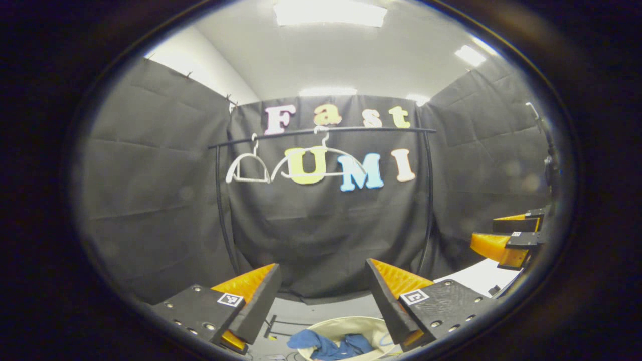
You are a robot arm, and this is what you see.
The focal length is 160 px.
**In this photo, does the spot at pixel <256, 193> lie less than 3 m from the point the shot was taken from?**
Yes

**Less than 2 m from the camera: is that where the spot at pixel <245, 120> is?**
Yes

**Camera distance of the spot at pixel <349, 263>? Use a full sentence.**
The spot at pixel <349, 263> is at a depth of 1.19 m.

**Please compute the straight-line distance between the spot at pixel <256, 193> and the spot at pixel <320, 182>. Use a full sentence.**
Measured point to point, the spot at pixel <256, 193> and the spot at pixel <320, 182> are 0.52 m apart.

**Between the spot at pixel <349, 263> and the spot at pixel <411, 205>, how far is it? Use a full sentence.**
Going straight from the spot at pixel <411, 205> to the spot at pixel <349, 263> covers 0.77 m.

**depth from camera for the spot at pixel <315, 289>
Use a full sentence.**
Relative to the camera, the spot at pixel <315, 289> sits at a depth of 1.17 m.

